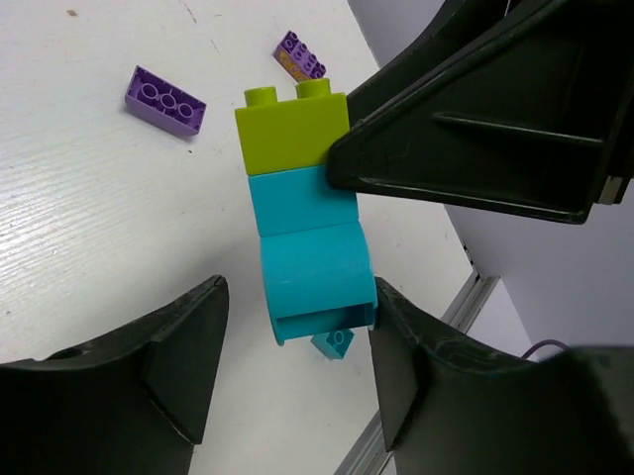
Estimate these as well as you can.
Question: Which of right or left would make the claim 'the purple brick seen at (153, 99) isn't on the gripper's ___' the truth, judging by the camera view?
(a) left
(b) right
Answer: (b)

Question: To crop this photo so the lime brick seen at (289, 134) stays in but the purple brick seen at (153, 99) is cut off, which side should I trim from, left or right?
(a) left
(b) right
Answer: (a)

